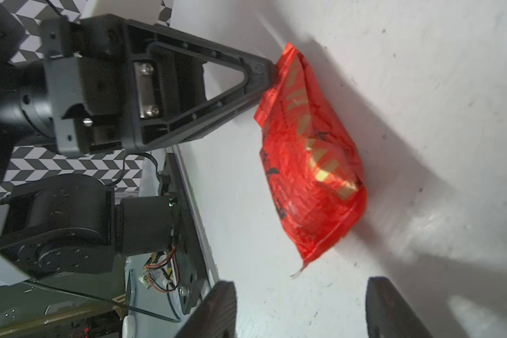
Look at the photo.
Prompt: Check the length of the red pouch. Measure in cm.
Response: 8.6 cm.

